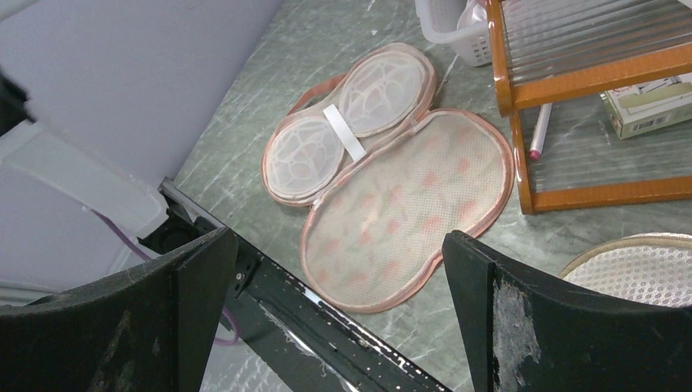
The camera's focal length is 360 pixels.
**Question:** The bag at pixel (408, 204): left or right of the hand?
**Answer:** right

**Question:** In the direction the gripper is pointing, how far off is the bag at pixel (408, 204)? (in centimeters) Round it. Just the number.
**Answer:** 21

